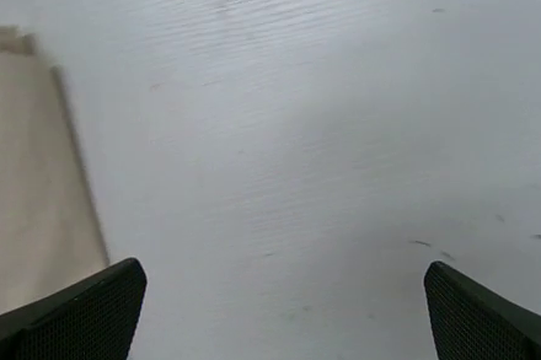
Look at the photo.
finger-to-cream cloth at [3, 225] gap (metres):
0.292
